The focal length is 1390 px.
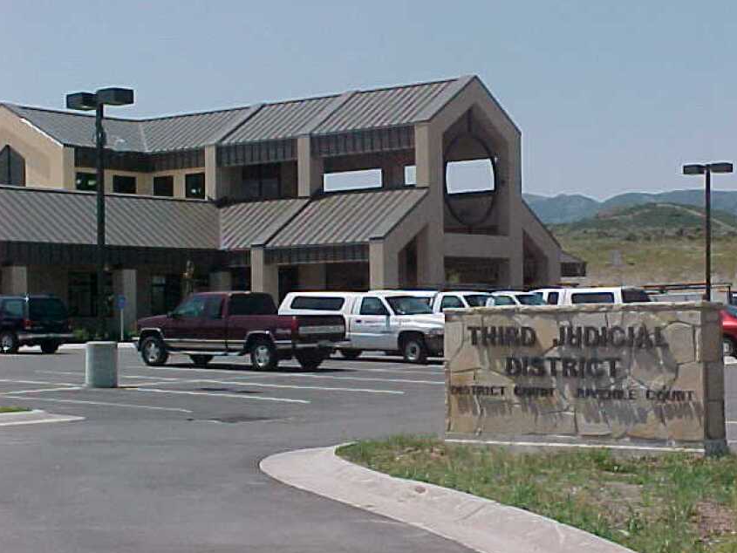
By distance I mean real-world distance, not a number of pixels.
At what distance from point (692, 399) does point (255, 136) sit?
4729 centimetres

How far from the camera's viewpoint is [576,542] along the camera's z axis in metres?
10.1

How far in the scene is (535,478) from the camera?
13.2 meters

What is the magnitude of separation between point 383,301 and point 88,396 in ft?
42.1

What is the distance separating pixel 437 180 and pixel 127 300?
1317cm

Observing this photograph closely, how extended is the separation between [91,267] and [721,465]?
4549cm

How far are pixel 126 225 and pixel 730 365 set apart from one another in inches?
1126

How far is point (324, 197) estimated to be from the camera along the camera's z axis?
58366mm

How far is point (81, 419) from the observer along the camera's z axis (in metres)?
21.8

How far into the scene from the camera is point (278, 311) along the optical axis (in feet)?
125

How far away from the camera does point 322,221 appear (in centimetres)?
5656

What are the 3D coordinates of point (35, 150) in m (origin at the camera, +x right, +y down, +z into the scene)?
(-14.97, -5.66, 62.64)

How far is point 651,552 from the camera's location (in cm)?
972

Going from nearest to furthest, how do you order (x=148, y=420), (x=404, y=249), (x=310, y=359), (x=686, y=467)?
(x=686, y=467), (x=148, y=420), (x=310, y=359), (x=404, y=249)

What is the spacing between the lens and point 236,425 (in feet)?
68.8

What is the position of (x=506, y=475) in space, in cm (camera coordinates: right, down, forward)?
(131, 189, 1323)

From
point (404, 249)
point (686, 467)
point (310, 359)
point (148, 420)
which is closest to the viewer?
point (686, 467)

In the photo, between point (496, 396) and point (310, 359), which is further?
point (310, 359)

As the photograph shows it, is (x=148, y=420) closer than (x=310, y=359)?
Yes

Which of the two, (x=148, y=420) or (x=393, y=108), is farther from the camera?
(x=393, y=108)

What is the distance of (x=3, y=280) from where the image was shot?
52059 millimetres

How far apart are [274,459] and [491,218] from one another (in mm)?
44234

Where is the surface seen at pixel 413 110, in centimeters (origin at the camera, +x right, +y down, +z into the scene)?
(183, -670, 5620)
